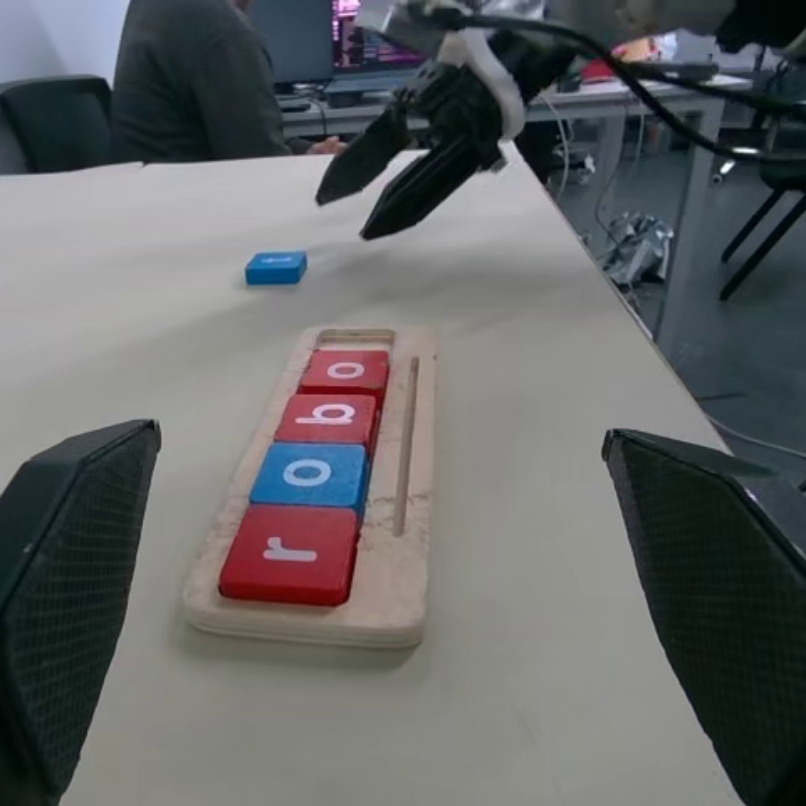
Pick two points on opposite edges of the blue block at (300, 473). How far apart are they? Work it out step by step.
True span ≈ 3.0 cm
Edges: (261, 470), (366, 479)
Apparent span = sqrt((366 - 261)^2 + (479 - 470)^2) = 105 px
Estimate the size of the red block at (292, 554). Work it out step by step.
True span ≈ 3.1 cm
Edges: (231, 550), (355, 559)
Apparent span = sqrt((355 - 231)^2 + (559 - 550)^2) = 124 px
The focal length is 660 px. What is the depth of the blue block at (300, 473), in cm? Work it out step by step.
Depth = focal length * true span / apparent span = 660 * 3.0 / 105 = 18.9 cm
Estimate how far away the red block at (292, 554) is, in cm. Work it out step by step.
Depth = focal length * true span / apparent span = 660 * 3.1 / 124 = 16.5 cm
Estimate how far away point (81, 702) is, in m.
0.072
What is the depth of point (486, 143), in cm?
34.1
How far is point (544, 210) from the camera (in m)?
0.454
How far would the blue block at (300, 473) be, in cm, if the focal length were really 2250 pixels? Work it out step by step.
Depth = focal length * true span / apparent span = 2250 * 3.0 / 105 = 64.3 cm
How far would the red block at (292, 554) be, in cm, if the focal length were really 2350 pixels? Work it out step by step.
Depth = focal length * true span / apparent span = 2350 * 3.1 / 124 = 58.8 cm
